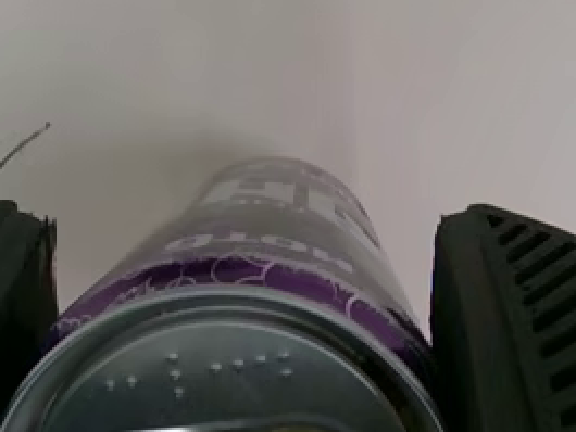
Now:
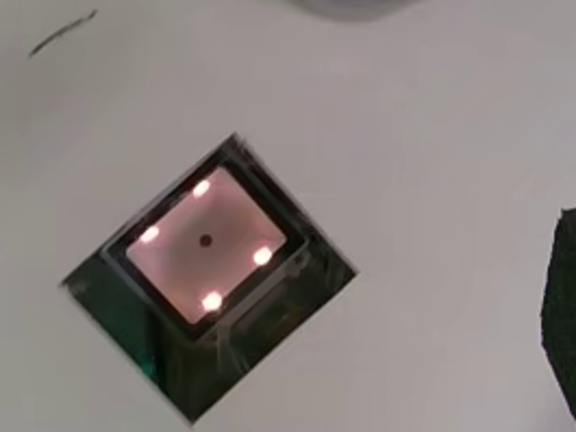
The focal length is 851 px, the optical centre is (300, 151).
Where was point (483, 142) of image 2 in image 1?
[445, 191]
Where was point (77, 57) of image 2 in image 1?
[38, 168]
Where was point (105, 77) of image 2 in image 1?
[67, 182]
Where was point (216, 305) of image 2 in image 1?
hidden
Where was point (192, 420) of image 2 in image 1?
out of view
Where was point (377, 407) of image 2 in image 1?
out of view
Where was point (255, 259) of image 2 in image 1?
hidden
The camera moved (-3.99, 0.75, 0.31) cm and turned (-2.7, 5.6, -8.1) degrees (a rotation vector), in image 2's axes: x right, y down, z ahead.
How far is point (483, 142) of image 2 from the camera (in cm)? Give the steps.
In image 1: (445, 191)
Lens distortion: small
Corrected for the turn = (445, 191) rotated by (2.7, -5.6, 8.1) degrees = (356, 165)
Parallax in x = 356 - 483 = -127 px
Pixels from centre = 356 - 300 = 56 px
Depth = (focal length × move right - pixels from centre × move ahead) / parallax = (851 × (-3.99) - 56 × 0.31) / (-127) = (-3395.49 - 17.36) / (-127) = -3412.85 / (-127) = 26.9 cm
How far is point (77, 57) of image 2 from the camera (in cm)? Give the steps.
In image 1: (38, 168)
Lens distortion: small
Corrected for the turn = (38, 168) rotated by (2.7, -5.6, 8.1) degrees = (-53, 83)
Parallax in x = -53 - 77 = -130 px
Pixels from centre = -53 - 300 = -353 px
Depth = (focal length × move right - pixels from centre × move ahead) / parallax = (851 × (-3.99) - (-353) × 0.31) / (-130) = (-3395.49 - (-109.43)) / (-130) = -3286.06 / (-130) = 25.3 cm
